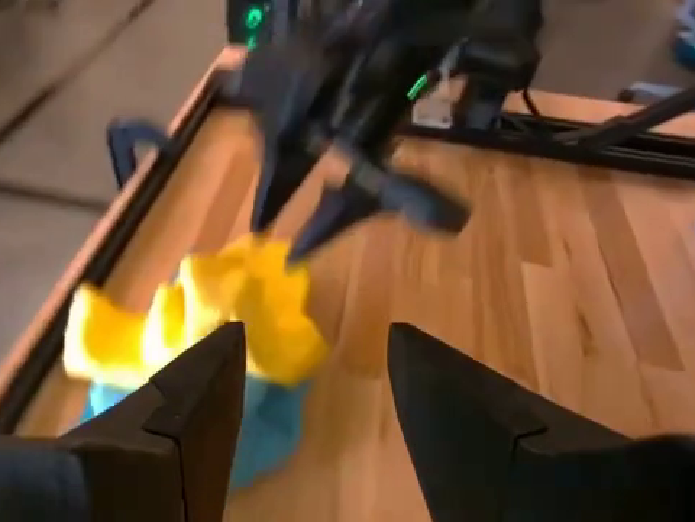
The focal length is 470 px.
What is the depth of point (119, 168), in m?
0.616
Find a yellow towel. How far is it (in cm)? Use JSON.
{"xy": [236, 284], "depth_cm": 38.7}
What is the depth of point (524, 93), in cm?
61.8
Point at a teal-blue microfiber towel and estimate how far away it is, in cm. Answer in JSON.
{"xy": [271, 421], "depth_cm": 35.3}
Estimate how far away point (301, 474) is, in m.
0.349
